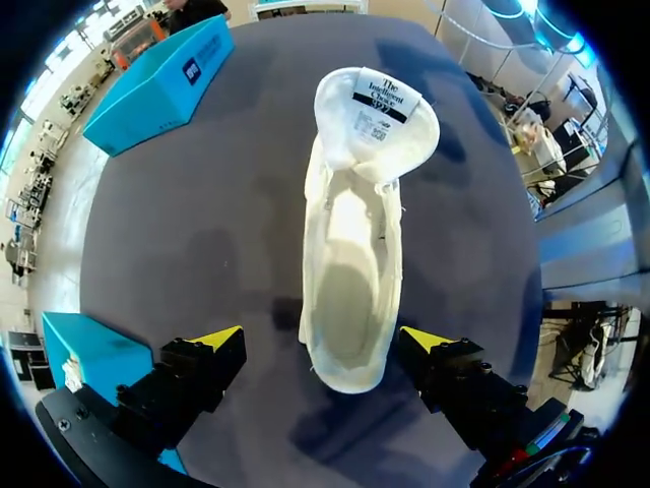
**Along the viewing direction, how far away is pixel [264, 388] in metres?**
~0.215 meters

**How far is pixel [264, 388] located from pixel [425, 174] in metres?**
~0.350 meters

**So how far away from us is pixel [432, 128] in this picture in metres?**
~0.092 meters

**how far away is pixel [263, 218] from the camera in this shot
Measure in metres.**
~0.258 meters

**What's the camera's distance to pixel [443, 171] in metres?**
~0.262 meters

